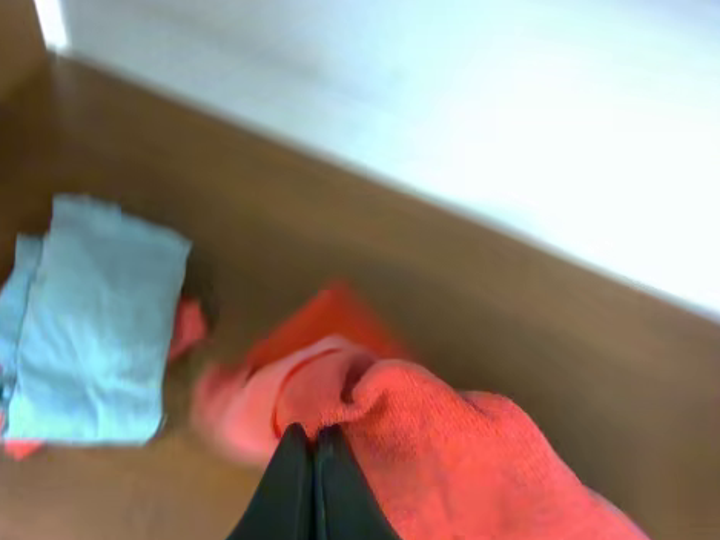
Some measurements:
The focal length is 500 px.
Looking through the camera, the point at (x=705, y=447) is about 26.7 inches away.
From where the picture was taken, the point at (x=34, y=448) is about 17.6 inches away.
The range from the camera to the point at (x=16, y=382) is 16.4 inches.
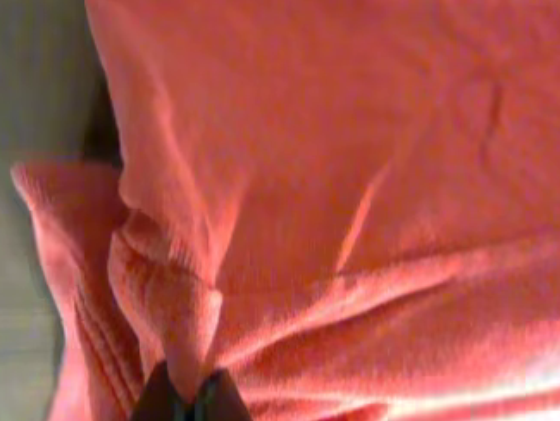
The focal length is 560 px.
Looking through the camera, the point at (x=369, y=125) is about 8.3 inches away.
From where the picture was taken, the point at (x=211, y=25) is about 7.3 inches away.
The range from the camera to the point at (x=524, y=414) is 12.1 inches.
